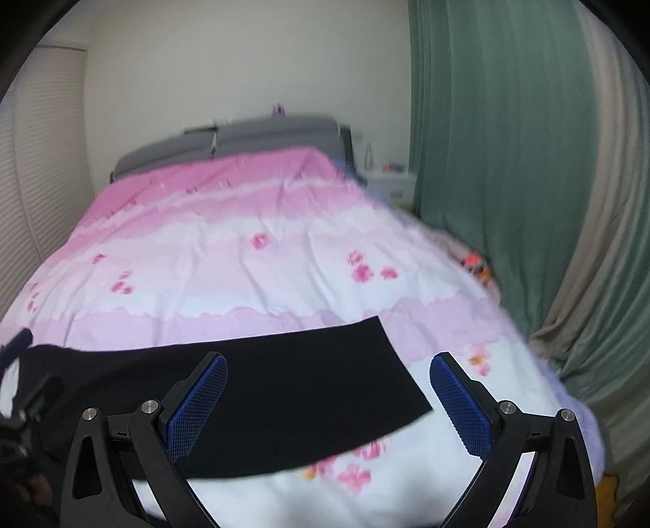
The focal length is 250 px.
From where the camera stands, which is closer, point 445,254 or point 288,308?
point 288,308

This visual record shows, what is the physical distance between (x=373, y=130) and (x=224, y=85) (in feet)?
4.153

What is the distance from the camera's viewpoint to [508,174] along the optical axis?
37.60 inches

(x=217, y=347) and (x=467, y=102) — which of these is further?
(x=467, y=102)

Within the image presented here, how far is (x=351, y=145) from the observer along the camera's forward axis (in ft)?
5.462

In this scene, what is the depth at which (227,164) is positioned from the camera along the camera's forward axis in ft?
3.846

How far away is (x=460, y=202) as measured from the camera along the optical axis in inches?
53.85

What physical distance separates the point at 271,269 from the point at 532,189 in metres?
1.204

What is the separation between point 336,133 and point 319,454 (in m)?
1.822

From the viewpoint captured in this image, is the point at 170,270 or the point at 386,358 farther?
the point at 170,270

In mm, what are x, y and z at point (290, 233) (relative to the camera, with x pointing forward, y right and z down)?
(634, -92, -120)

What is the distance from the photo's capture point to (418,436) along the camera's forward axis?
9.77 inches

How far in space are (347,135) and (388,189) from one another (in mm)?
539

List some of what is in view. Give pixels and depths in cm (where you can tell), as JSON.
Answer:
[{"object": "white nightstand", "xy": [390, 183], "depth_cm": 184.4}, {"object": "grey headboard", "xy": [244, 142], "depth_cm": 144.7}, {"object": "slatted wardrobe", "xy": [41, 183]}]

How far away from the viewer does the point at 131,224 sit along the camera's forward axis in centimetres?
76.4

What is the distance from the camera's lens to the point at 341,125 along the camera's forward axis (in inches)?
67.82

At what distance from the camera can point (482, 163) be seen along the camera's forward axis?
3.648 ft

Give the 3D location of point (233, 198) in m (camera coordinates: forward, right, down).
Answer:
(0.876, -0.353, -0.310)
